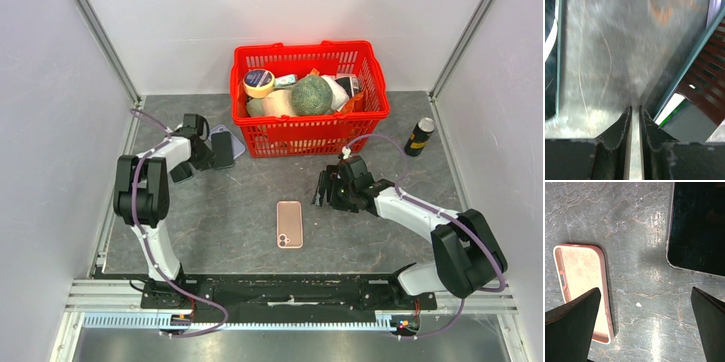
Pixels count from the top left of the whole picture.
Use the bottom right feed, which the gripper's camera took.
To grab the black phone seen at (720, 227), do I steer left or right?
right
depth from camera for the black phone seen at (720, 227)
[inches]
5.2
